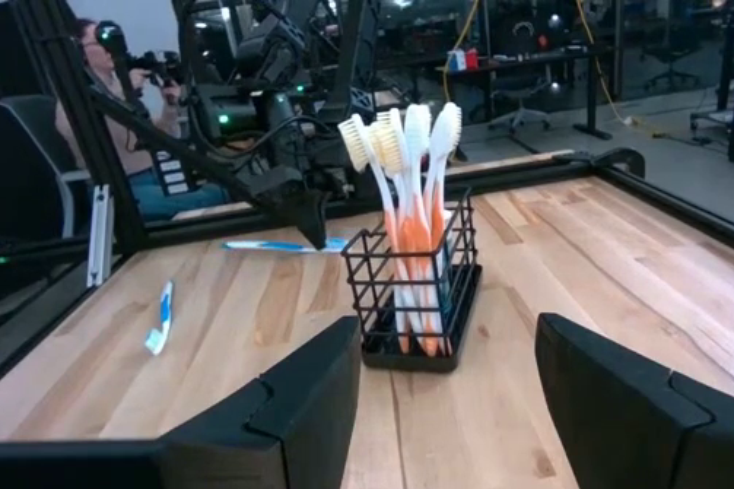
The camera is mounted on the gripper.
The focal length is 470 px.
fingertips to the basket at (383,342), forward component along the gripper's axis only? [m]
0.243 metres

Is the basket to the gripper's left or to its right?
left

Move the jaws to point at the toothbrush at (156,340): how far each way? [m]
left 0.250 metres / down 0.173 metres

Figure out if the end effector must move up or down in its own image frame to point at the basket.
down

